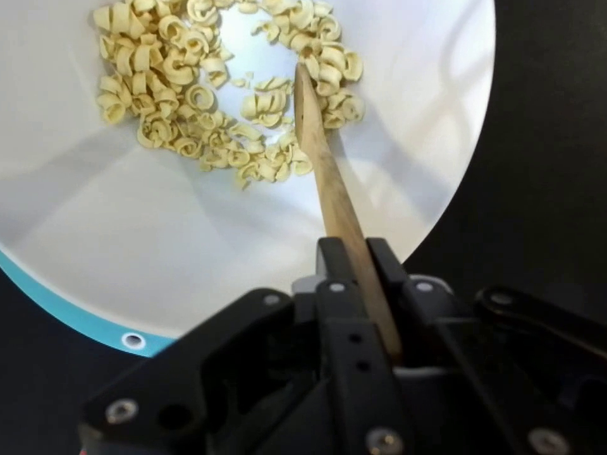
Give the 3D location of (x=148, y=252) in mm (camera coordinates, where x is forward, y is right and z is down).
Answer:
(309, -106, 17)

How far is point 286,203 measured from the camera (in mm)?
364

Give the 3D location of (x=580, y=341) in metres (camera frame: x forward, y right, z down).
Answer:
(0.107, 0.061, 0.025)

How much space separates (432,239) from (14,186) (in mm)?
345

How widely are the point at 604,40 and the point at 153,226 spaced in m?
0.379

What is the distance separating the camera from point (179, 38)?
1.109 ft

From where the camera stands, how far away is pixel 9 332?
1.508 ft

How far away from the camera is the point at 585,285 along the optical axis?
1.566 ft

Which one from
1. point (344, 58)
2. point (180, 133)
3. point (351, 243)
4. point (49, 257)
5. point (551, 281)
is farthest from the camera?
point (551, 281)

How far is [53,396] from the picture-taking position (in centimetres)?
49.6

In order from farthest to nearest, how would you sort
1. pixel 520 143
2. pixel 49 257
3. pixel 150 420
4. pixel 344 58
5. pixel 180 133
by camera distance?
1. pixel 520 143
2. pixel 180 133
3. pixel 344 58
4. pixel 49 257
5. pixel 150 420

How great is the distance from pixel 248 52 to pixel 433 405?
31.8 centimetres

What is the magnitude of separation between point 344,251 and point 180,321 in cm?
15.7

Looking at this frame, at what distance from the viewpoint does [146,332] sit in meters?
0.266

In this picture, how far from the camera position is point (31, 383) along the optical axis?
488 mm

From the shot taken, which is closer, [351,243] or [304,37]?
[351,243]

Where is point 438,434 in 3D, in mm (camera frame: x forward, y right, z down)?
(82, 23, 36)

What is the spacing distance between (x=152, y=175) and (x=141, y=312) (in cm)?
12.4

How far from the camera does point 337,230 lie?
0.572 feet

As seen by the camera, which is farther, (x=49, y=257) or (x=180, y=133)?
(x=180, y=133)

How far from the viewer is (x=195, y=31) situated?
337 mm

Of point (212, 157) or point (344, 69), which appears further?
point (212, 157)

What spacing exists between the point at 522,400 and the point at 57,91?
0.315 m
